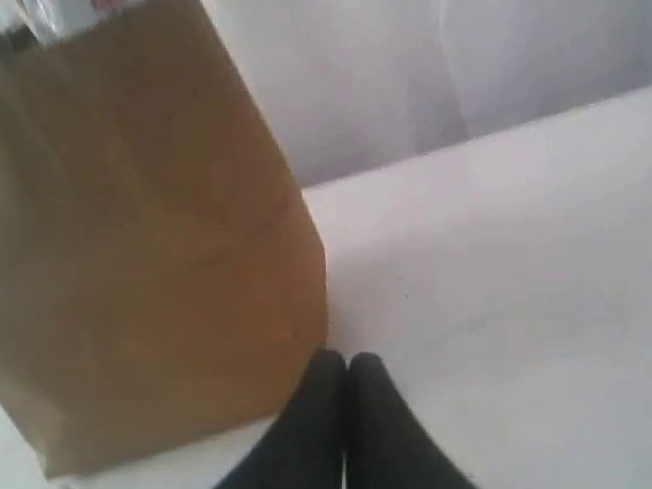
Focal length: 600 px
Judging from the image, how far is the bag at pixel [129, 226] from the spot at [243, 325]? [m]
0.10 meters.
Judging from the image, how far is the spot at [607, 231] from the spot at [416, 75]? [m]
0.31 meters.
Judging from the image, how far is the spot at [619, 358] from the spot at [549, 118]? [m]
0.38 meters.
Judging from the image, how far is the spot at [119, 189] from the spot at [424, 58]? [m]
0.44 meters.
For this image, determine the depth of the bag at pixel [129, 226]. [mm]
342 millimeters.
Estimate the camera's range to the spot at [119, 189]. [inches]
13 inches.
